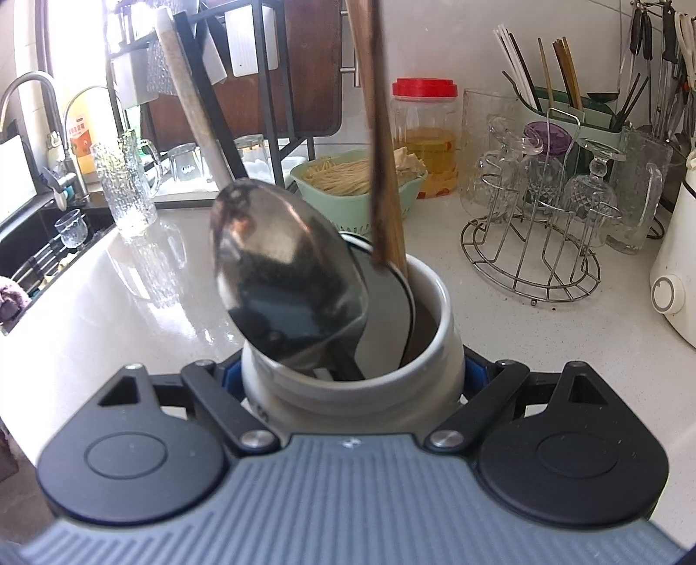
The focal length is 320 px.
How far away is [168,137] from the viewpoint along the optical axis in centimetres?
47.3

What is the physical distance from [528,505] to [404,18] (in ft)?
1.750

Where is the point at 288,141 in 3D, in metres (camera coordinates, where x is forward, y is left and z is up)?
(0.454, 0.096, 0.190)

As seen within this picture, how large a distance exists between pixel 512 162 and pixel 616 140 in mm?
202

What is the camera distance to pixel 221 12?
0.277 metres

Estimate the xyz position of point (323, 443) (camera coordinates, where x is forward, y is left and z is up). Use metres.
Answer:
(0.054, 0.005, -0.034)

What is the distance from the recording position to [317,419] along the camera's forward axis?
81 mm

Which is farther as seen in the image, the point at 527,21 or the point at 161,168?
the point at 161,168

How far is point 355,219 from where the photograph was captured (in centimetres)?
33.1

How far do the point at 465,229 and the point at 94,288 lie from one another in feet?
1.530

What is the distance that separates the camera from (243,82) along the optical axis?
1.364 ft

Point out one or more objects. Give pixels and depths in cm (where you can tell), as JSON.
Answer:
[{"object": "white ceramic utensil jar", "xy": [435, 311]}, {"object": "wire rack", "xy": [535, 260]}, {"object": "metal spoon", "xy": [283, 279], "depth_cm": 7.6}]

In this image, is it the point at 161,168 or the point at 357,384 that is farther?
the point at 161,168

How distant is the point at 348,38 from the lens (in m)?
0.385

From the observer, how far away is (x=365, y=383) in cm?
7.8

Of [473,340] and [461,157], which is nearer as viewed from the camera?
[473,340]

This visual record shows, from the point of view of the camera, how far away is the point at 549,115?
0.337 meters

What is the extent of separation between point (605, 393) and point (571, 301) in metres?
0.237
